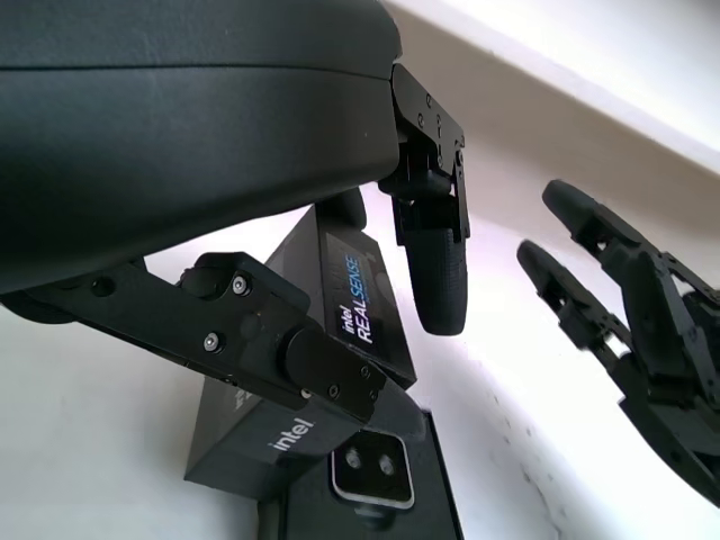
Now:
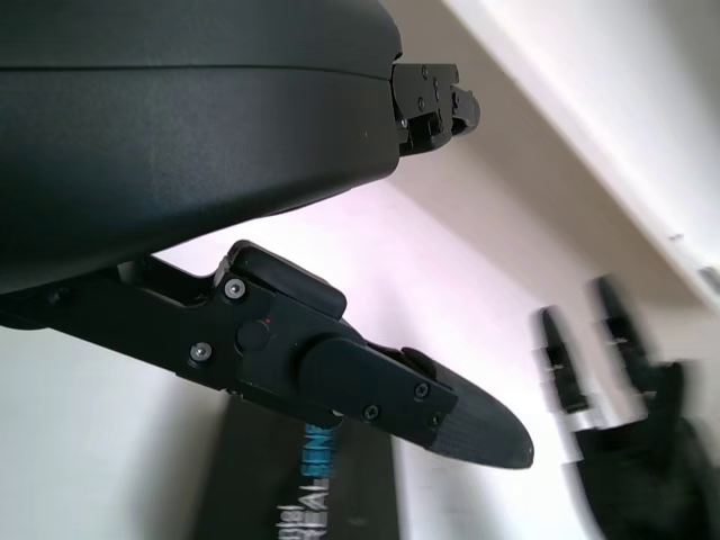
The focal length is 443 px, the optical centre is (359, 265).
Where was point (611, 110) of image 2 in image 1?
[573, 22]
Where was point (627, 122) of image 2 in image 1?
[595, 28]
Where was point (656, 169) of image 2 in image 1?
[647, 68]
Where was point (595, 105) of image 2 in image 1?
[554, 22]
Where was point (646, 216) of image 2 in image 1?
[651, 119]
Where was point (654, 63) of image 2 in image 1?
out of view
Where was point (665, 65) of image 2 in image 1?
out of view
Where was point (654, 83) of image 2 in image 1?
out of view
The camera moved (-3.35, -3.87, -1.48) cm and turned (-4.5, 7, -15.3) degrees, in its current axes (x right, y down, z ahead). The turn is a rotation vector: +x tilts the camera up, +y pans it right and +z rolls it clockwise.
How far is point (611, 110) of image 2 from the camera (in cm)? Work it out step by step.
In image 1: (573, 22)
Lens distortion: small
Corrected for the turn = (573, 22) rotated by (4.5, -7, 15.3) degrees = (576, 49)
Shift in y = 49 - 110 = -61 px
Pixels from centre = 49 - 265 = -216 px
Depth = (focal length · move down - pixels from centre · move ahead) / shift = (443 · (-3.87) - (-216) · (-1.48)) / (-61) = (-1714.41 - 319.68) / (-61) = -2034.09 / (-61) = 33.3 cm
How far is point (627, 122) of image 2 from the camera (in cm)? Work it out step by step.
In image 1: (595, 28)
Lens distortion: small
Corrected for the turn = (595, 28) rotated by (4.5, -7, 15.3) degrees = (593, 62)
Shift in y = 62 - 122 = -60 px
Pixels from centre = 62 - 265 = -203 px
Depth = (focal length · move down - pixels from centre · move ahead) / shift = (443 · (-3.87) - (-203) · (-1.48)) / (-60) = (-1714.41 - 300.44) / (-60) = -2014.85 / (-60) = 33.6 cm
